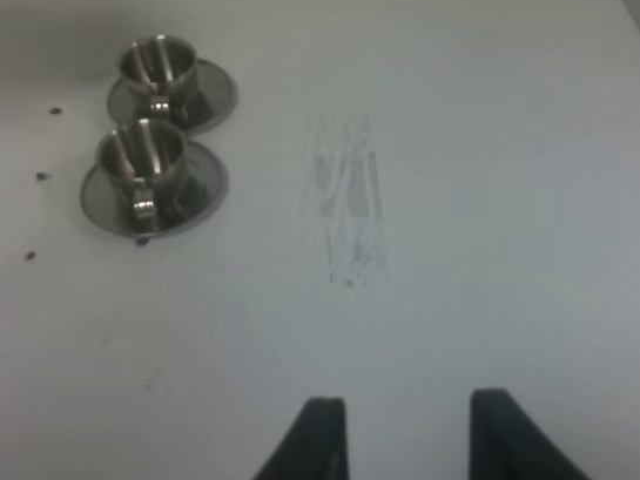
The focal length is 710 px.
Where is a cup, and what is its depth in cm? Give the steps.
Location: (160, 63)
Edges: (125, 80), (198, 78)
Apparent span = sqrt((198 - 125)^2 + (80 - 78)^2) = 73 px
Physical span: about 5.0 cm
Depth = focal length * physical span / apparent span = 710 * 5.0 / 73 = 48.6 cm
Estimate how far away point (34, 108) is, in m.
0.55
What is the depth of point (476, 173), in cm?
51.0
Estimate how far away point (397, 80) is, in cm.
57.8
